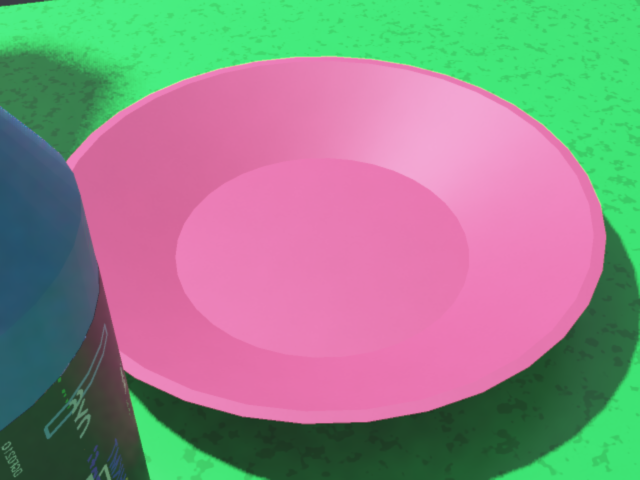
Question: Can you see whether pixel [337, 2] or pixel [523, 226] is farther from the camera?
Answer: Pixel [337, 2].

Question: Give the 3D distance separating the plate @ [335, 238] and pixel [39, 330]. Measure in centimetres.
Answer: About 14.4 centimetres.

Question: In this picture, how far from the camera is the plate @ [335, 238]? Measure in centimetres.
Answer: About 23.7 centimetres.

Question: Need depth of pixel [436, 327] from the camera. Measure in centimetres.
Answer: About 21.0 centimetres.

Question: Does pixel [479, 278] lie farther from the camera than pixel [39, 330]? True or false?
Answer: True.

